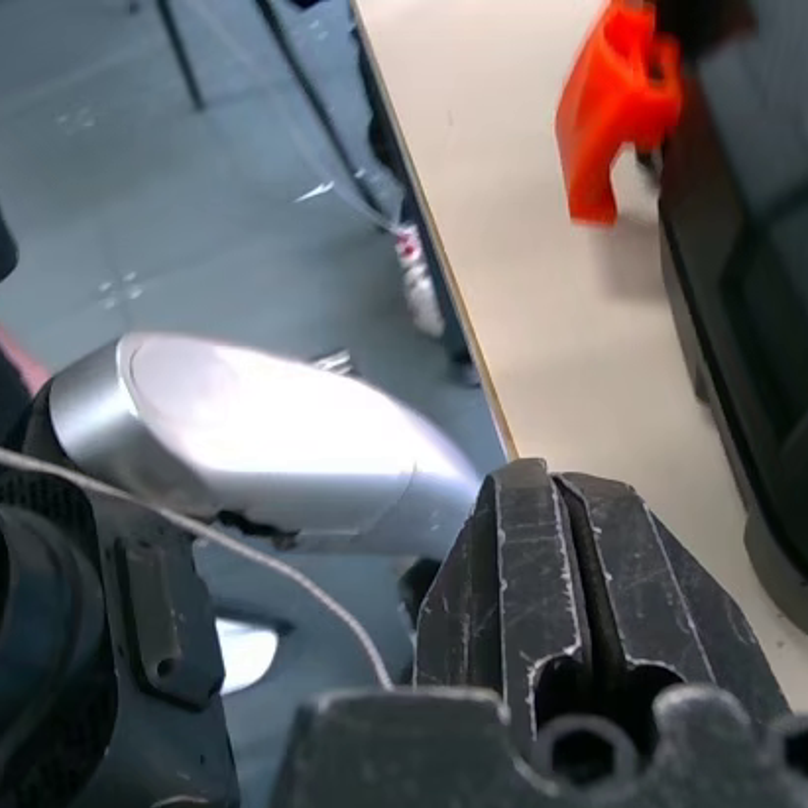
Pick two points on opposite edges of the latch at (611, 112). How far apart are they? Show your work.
Actual size ≈ 2.5 cm
Opposite edges: (563, 92), (666, 135)
Size in pixels = √((666 - 563)² + (135 - 92)²) = 112 px
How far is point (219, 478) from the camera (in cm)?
34.5
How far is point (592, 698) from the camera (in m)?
0.06
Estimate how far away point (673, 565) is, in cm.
7.5
